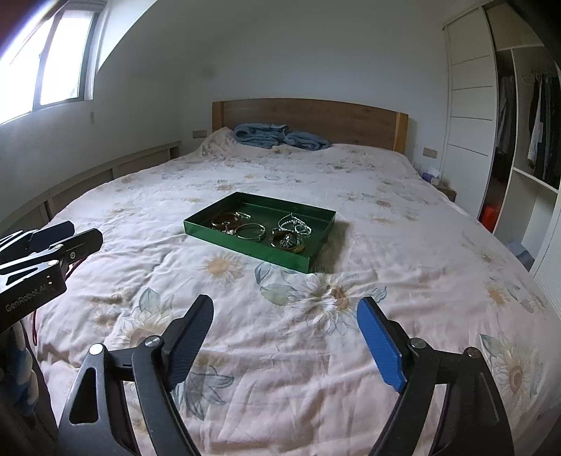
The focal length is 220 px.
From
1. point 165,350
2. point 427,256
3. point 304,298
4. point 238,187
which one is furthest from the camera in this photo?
point 238,187

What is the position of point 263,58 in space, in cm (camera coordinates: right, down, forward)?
(-21.4, -172.6, 151.9)

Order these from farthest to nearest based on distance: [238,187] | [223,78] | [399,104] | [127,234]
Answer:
[223,78] > [399,104] > [238,187] > [127,234]

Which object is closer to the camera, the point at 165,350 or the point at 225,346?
the point at 165,350

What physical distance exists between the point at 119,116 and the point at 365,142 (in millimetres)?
2100

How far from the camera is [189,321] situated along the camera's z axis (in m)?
0.084

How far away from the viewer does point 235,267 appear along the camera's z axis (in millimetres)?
367

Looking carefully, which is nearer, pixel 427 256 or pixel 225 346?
pixel 225 346

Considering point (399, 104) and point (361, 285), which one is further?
point (399, 104)

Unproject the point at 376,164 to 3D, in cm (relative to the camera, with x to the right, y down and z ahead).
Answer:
(61.9, -51.2, 132.9)

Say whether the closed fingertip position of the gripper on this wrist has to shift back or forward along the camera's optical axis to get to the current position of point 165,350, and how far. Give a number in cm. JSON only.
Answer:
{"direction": "back", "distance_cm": 6.4}

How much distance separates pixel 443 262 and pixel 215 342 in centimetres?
46.8

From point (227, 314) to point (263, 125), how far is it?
5.356 feet

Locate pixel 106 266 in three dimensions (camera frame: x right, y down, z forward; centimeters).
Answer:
(-37.5, 5.7, 33.4)

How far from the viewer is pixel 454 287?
0.316 meters

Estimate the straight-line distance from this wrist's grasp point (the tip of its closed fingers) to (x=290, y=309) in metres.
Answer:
0.175

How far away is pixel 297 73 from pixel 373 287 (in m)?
2.017

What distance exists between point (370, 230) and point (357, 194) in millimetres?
290

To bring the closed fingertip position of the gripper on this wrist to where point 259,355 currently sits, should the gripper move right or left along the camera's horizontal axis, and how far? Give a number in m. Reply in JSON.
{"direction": "left", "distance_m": 0.031}

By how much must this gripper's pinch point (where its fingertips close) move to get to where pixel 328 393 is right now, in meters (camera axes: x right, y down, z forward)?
(0.045, 0.130, 0.057)

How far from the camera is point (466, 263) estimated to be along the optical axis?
15.02 inches

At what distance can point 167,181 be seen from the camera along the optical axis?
0.860m

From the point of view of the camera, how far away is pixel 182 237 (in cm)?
44.6

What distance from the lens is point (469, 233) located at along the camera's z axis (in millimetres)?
522

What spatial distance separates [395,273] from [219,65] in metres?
2.346

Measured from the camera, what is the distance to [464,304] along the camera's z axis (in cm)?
27.7

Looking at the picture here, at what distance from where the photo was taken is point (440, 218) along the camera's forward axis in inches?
24.01
